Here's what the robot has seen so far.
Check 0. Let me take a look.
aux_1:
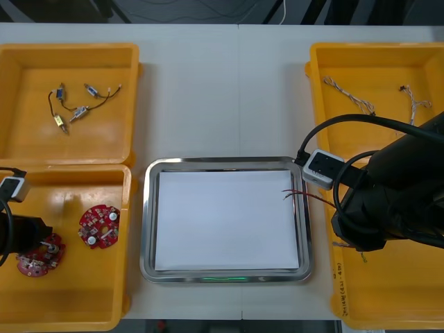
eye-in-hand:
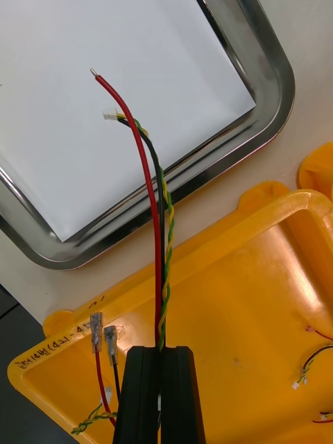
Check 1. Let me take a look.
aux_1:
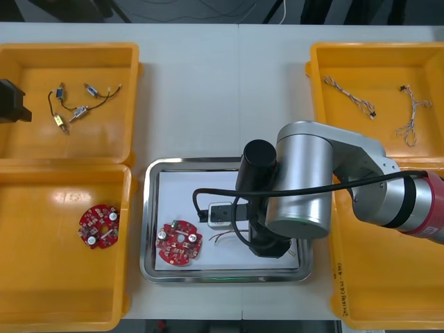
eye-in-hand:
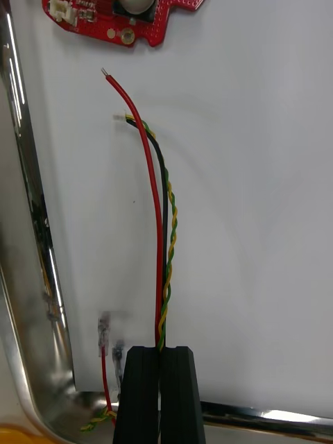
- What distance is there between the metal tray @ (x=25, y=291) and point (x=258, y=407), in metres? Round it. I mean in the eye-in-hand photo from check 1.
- 0.16 m
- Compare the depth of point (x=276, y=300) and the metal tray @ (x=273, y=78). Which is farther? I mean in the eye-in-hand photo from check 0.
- point (x=276, y=300)
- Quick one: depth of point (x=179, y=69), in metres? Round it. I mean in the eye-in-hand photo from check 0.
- 0.22 m
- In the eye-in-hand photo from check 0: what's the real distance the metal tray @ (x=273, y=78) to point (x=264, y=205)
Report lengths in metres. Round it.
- 0.09 m
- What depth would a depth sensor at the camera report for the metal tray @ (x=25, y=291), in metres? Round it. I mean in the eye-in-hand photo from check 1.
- 0.15 m
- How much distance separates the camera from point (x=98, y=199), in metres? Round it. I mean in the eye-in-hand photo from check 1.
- 0.14 m
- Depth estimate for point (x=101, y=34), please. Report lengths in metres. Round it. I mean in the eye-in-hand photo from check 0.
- 0.21 m
